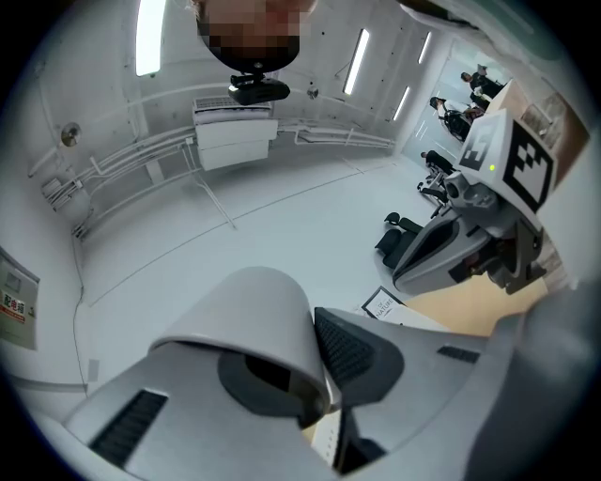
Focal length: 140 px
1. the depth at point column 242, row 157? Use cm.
roughly 152.3 cm
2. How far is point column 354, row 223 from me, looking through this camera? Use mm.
roughly 1537 mm
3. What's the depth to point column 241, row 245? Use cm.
roughly 110.4 cm
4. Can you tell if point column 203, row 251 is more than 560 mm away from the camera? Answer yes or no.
yes
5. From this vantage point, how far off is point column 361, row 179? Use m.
roughly 2.269 m
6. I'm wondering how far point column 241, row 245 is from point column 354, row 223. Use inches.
roughly 46.8 in
